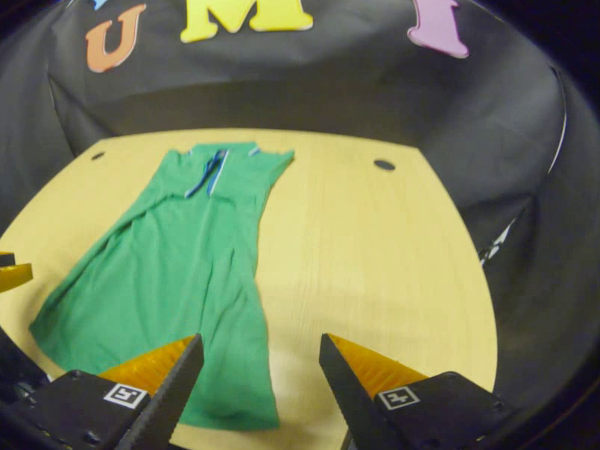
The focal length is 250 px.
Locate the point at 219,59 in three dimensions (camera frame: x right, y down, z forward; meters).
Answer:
(-0.176, -0.478, 0.432)

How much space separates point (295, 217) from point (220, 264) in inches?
5.85

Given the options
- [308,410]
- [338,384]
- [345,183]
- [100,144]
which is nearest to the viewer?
[338,384]

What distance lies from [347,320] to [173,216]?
0.312 meters

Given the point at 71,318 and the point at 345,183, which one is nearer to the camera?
the point at 71,318

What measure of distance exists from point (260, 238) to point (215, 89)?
1.606 feet

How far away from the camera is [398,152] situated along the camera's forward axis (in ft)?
1.979

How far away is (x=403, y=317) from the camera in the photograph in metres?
0.256

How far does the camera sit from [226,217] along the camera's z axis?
0.358 meters

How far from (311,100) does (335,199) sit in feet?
1.073

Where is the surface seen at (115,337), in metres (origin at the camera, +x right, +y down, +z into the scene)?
(-0.210, 0.149, 0.185)

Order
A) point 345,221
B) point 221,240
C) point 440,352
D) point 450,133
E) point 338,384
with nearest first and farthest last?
1. point 338,384
2. point 440,352
3. point 221,240
4. point 345,221
5. point 450,133

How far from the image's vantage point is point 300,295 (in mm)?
273

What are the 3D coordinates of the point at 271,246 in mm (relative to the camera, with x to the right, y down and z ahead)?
(-39, 33, 327)

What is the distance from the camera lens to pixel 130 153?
20.76 inches

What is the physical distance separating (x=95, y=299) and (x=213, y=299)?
17.0 cm

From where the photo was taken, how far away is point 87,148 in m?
0.661

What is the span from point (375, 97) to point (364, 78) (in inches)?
2.48

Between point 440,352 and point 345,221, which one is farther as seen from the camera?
point 345,221

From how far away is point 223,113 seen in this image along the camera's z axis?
1.903 feet

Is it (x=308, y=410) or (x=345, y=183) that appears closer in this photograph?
(x=308, y=410)

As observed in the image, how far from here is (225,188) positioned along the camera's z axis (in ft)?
1.360

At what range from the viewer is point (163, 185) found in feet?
1.352
